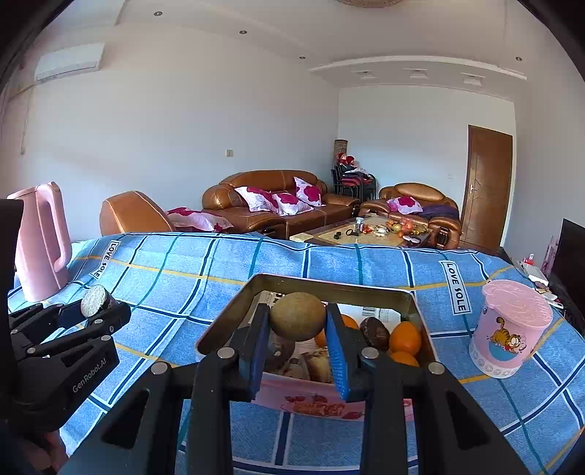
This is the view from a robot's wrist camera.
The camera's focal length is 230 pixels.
In camera coordinates, point column 469, row 206 has a depth of 2995 mm.
Straight-line distance, point column 137, row 352 to point column 423, row 110: 4606 mm.
Measured from the camera, point column 343, row 285 is 267 mm away.
The camera is separated from point column 119, row 346 by 185 mm.
Going straight from point column 429, row 82 to point column 368, row 373 covers 4600 mm.
Point column 429, row 82 lies at roughly 2585 mm from the camera.
The camera is separated from point column 137, row 352 by 185 mm.
Looking at point column 368, row 373 and point column 423, row 110, the one further back is point column 423, row 110.
